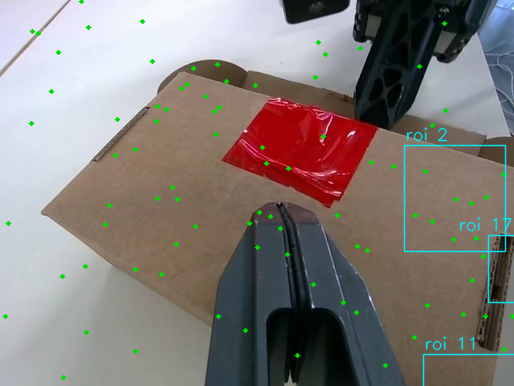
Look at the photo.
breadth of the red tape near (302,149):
4.6 centimetres.
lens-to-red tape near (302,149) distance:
12.0 centimetres.
